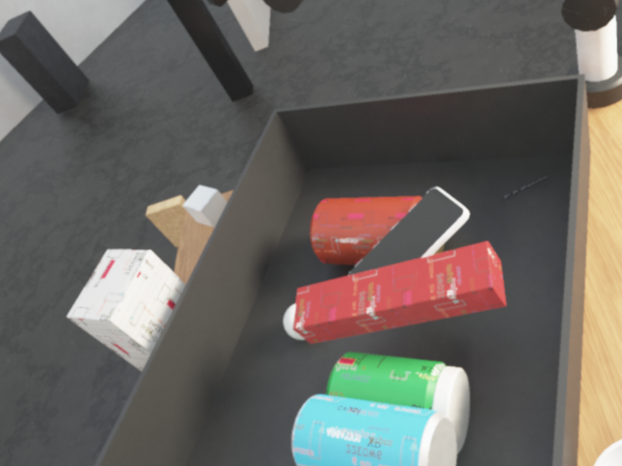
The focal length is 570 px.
Input: Depth estimate for the box at (401,295), please. Measure in cm. No need to be exact.
Output: 51 centimetres
Input: which of the can at (376,447) and the phone at (417,232) does the camera see from farther away
Output: the phone
Input: How far from the camera would you say the block at (205,205) is, in cm? No need to be exact.
Output: 85 centimetres
Input: distance from camera to pixel (426,170), in cm? No need to be exact.
Output: 77 centimetres
